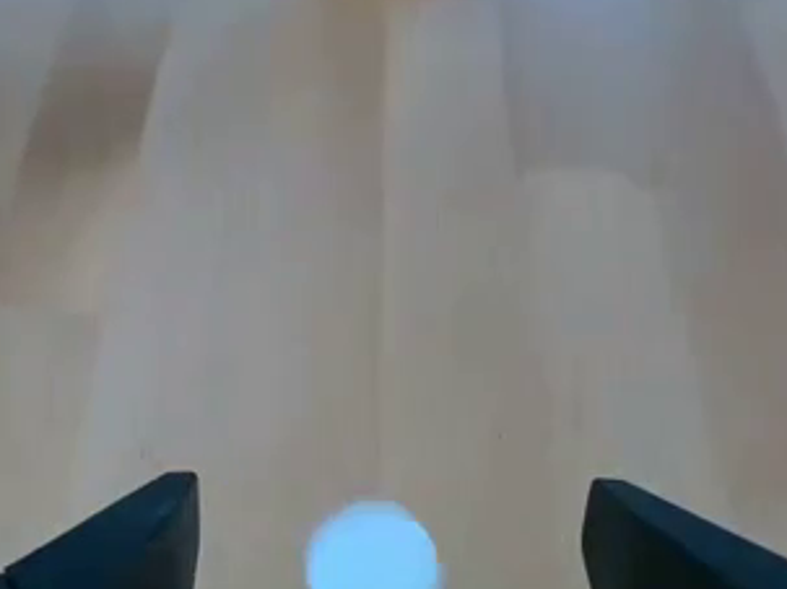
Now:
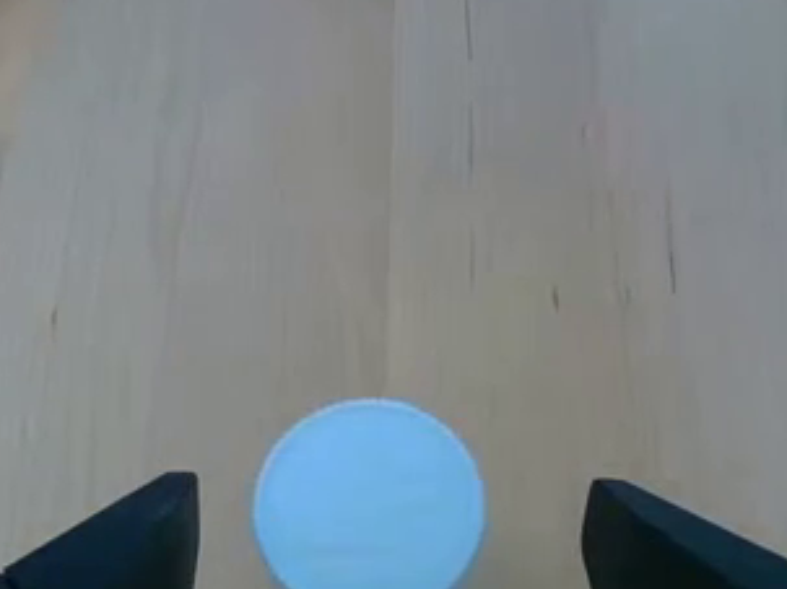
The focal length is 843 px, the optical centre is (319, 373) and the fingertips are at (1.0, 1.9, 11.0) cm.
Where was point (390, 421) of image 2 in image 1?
[387, 521]
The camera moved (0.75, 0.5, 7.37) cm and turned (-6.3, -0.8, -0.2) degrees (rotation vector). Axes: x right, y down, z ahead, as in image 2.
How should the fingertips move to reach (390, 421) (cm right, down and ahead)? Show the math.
Match in image 1: (387, 521)
Lens distortion: small
With the camera's turn undone = (387, 521) rotated by (6.3, 0.8, 0.2) degrees = (398, 427)
Parallax in x = 398 - 390 = 8 px, too small to triangulate
Estimated depth: about 9.7 cm
Right of the camera = (x - centre x) * depth / focal length = (390 - 319) * 9.7 / 843 = 0.8 cm
Down from the camera = (y - centre y) * depth / focal length = (421 - 373) * 9.7 / 843 = 0.6 cm
Offset = (right, down, depth) - fingertips = (0.8, 0.6, 9.7) - (1.0, 1.9, 11.0) = (-0.2, -1.3, -1.3) cm
Between the fingers? maybe
